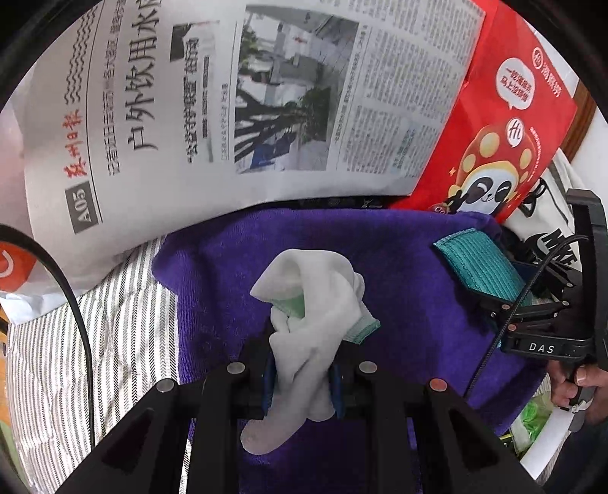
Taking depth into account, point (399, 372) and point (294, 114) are 18.0 cm apart.
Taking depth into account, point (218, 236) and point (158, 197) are 5.3 cm apart.
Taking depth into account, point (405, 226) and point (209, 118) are 17.1 cm apart.
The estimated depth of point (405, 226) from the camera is 18.7 cm.
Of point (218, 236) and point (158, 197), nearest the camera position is point (158, 197).
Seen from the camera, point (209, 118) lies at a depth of 9.8 cm.
